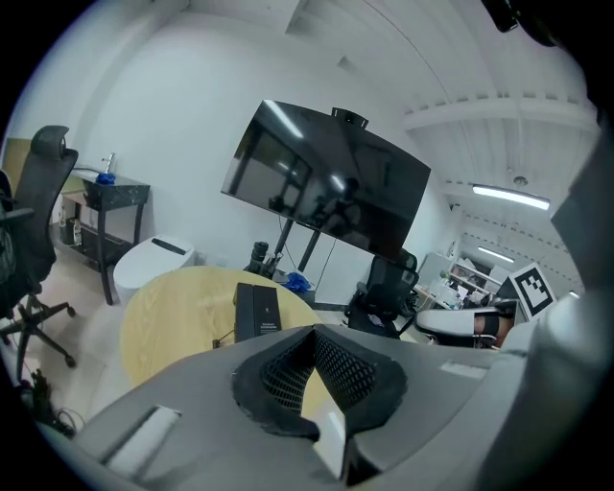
Looking at this photo, what's the depth of the telephone at <257, 312>, in cm? Leave out the unit.
32.1
How much distance separates the camera from pixel <208, 166>, in cm? Leave out the unit.
84.1
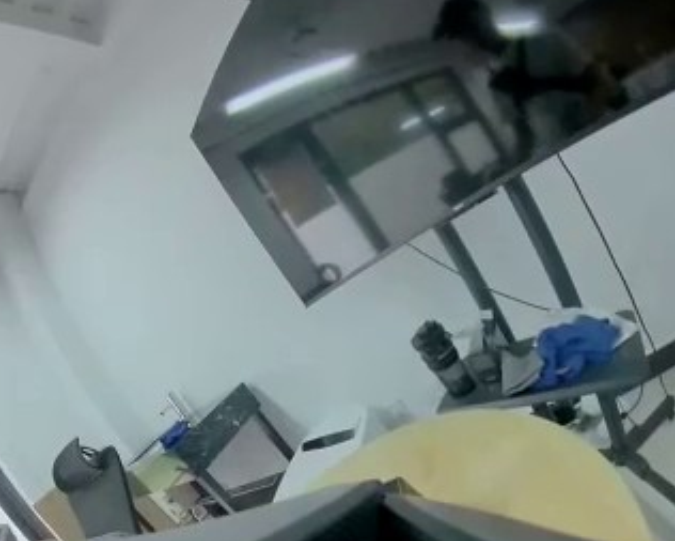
Looking at this photo, what's the depth of pixel <364, 415>, in cm? Leave out the unit.
109.9
How much distance separates the camera from pixel <622, 270>, in cm? Leave out the unit.
85.8
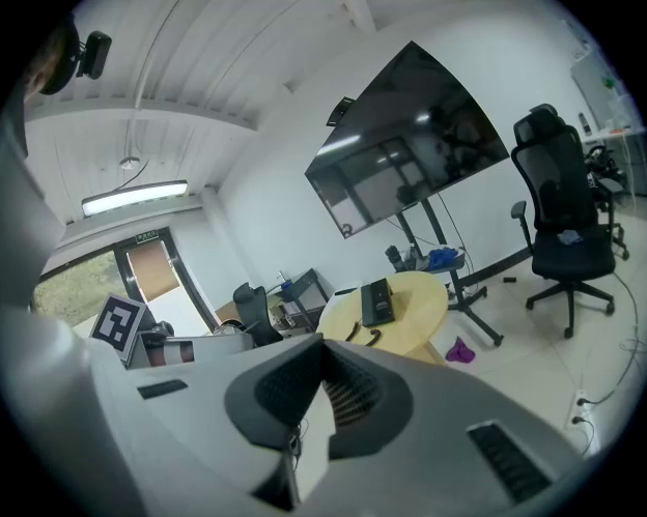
Looking at this photo, what's the depth of the telephone at <377, 299>, in cm? Leave out the unit.
54.4
How much distance separates the camera from pixel <245, 228>, in cm? Leave out the unit.
208.0
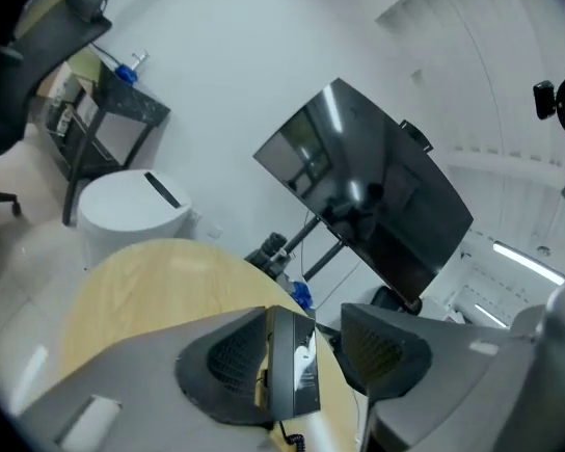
Looking at this photo, what's the depth of pixel <306, 205>, in cm? Leave out the unit.
73.4
How much distance separates the camera from pixel <256, 96>, in cm? Leave out the unit.
79.0
